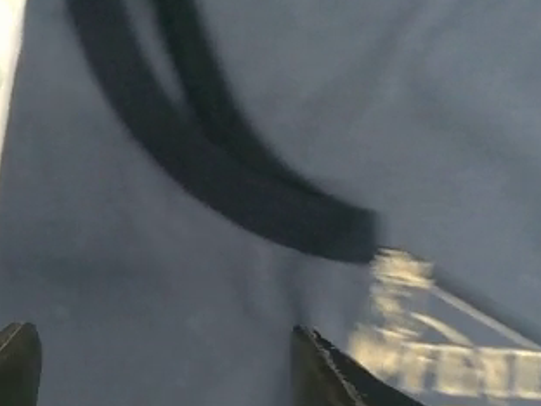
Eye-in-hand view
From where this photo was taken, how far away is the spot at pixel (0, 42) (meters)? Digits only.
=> 0.192
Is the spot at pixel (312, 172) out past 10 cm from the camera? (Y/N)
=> Y
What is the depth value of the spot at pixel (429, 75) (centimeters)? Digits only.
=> 24.4
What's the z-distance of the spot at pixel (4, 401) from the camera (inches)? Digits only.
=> 4.5
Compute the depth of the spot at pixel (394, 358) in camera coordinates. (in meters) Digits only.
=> 0.251
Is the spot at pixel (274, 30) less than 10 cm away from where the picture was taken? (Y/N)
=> N
